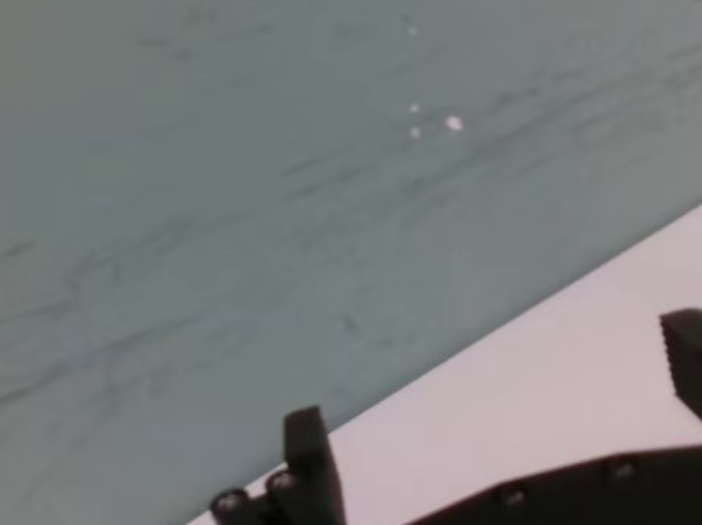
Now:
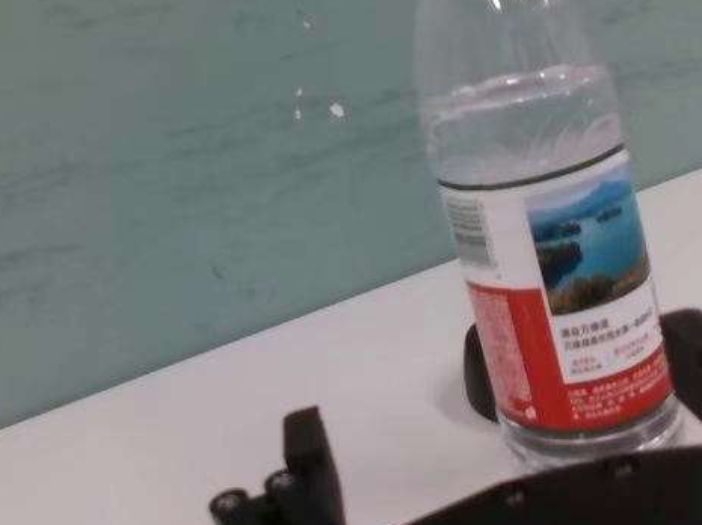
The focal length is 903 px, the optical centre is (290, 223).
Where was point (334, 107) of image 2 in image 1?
[450, 120]
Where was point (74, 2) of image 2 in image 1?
[167, 32]
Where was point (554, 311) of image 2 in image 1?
out of view
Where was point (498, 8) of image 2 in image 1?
out of view
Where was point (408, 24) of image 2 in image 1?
[515, 20]
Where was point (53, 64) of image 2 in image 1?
[151, 107]
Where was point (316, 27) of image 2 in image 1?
[424, 34]
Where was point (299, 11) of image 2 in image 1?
[405, 17]
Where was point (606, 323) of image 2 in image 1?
out of view
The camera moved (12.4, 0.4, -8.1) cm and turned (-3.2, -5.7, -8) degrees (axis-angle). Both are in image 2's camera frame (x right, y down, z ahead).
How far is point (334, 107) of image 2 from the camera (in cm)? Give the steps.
In image 1: (450, 120)
Lens distortion: small
Without the rotation = (450, 120) rotated by (3.2, 5.7, 8) degrees = (563, 96)
Shift in x = 563 − 334 = 229 px
Pixels from centre = 563 − 290 = 273 px
Depth = (focal length × move right − pixels from centre × move ahead) / shift = (903 × 12.4 − 273 × (-8.1)) / 229 = (11197.2 − (-2211.3)) / 229 = 13408.5 / 229 = 58.6 cm
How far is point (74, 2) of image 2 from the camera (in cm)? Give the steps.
In image 1: (167, 32)
Lens distortion: small
Without the rotation = (167, 32) rotated by (3.2, 5.7, 8) degrees = (288, -29)
Shift in x = 288 − 74 = 214 px
Pixels from centre = 288 − 290 = -2 px
Depth = (focal length × move right − pixels from centre × move ahead) / shift = (903 × 12.4 − (-2) × (-8.1)) / 214 = (11197.2 − 16.2) / 214 = 11181 / 214 = 52.2 cm
